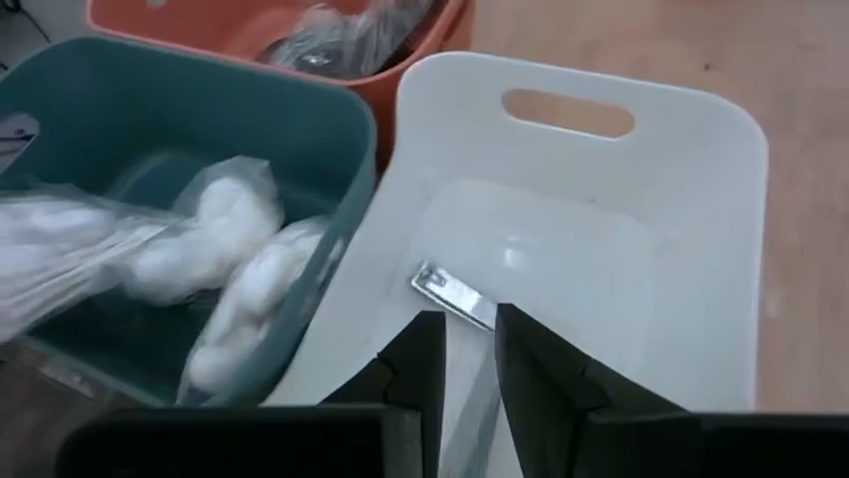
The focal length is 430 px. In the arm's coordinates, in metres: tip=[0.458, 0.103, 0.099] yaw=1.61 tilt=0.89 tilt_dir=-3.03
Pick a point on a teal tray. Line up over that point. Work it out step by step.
Teal tray: pixel (80, 93)
Where the gripper would land: (470, 399)
Offset right in the picture ~ -0.204 m
Offset up in the picture ~ 0.148 m
Picture right, in the arm's axes = (cos(yaw), sin(yaw)) = (cos(1.61), sin(1.61)) = (-0.039, 0.999)
Picture up, in the arm's axes = (-sin(yaw), cos(yaw)) = (-0.999, -0.039)
Move = offset right * picture right + offset up * picture up = -0.204 * (-0.039, 0.999) + 0.148 * (-0.999, -0.039) = (-0.140, -0.210) m
New position = tip + move = (0.458, 0.103) + (-0.140, -0.210) = (0.318, -0.107) m
Length of the move = sqrt((-0.140)**2 + (-0.210)**2) = 0.252 m
Lined up before moving (within 0.02 m)? 0.252 >= 0.02, so no
